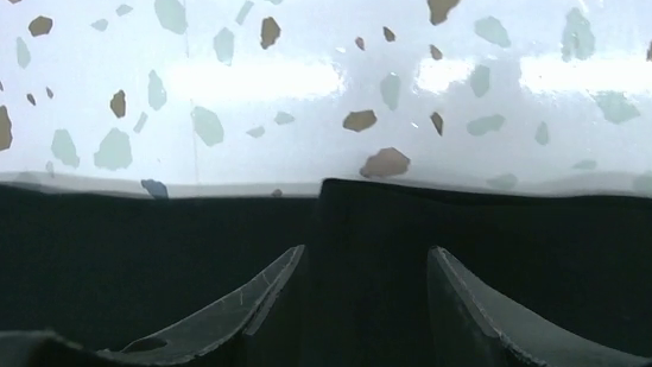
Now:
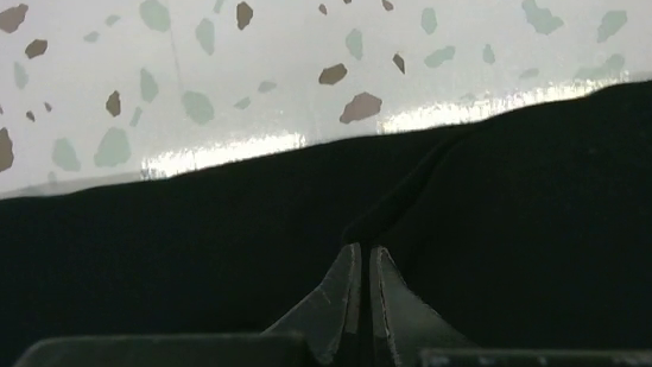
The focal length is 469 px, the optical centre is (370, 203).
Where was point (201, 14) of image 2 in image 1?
[221, 22]
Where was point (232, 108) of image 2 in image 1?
[244, 135]
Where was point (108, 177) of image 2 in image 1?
[107, 180]
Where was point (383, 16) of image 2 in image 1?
[428, 64]
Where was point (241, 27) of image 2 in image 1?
[265, 46]
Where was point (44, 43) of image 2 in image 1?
[49, 21]
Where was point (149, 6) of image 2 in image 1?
[165, 1]
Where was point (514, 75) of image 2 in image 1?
[567, 163]
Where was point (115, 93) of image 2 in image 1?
[121, 92]
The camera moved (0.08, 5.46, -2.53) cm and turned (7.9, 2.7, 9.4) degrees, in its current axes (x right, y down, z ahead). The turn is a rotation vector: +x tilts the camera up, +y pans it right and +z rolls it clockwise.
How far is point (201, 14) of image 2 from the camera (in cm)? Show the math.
Match in image 1: (221, 22)
Lens distortion: small
Without the rotation = (221, 22) rotated by (-7.9, -2.7, -9.4) degrees = (181, 118)
Parallax in y = 118 − 14 = 104 px
Pixels from centre = 118 − 203 = -85 px
Depth = (focal length × move down − pixels from centre × move ahead) / parallax = (469 × 5.46 − (-85) × (-2.53)) / 104 = (2560.74 − 215.05) / 104 = 2345.69 / 104 = 22.6 cm
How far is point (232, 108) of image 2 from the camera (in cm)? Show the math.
Match in image 1: (244, 135)
Lens distortion: small
Without the rotation = (244, 135) rotated by (-7.9, -2.7, -9.4) degrees = (217, 223)
Parallax in y = 223 − 108 = 115 px
Pixels from centre = 223 − 203 = 20 px
Depth = (focal length × move down − pixels from centre × move ahead) / parallax = (469 × 5.46 − 20 × (-2.53)) / 115 = (2560.74 − (-50.6)) / 115 = 2611.34 / 115 = 22.7 cm
